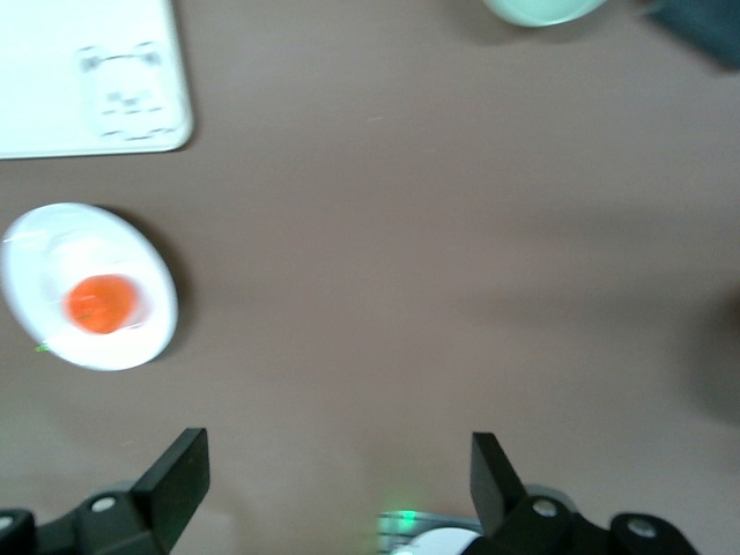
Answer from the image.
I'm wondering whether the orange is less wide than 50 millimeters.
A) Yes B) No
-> B
